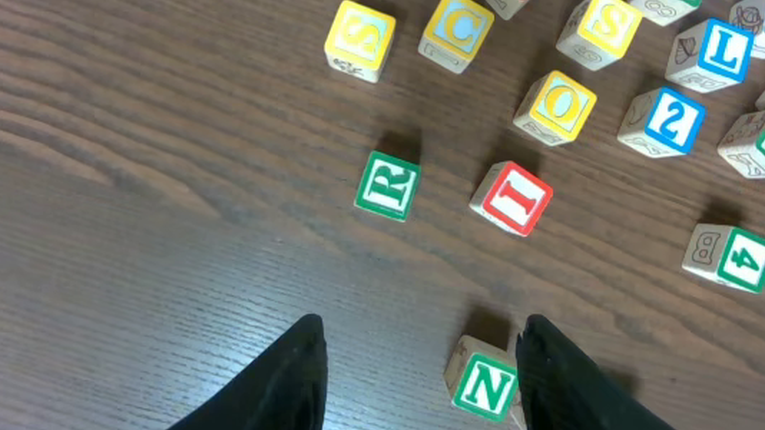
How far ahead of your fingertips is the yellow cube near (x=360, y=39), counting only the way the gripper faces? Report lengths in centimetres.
17.6cm.
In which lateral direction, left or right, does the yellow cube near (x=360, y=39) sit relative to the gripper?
Going by the photo, left.
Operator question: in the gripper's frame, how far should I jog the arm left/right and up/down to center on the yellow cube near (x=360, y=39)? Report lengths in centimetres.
The gripper should go 3.0cm to the left and 3.1cm up.
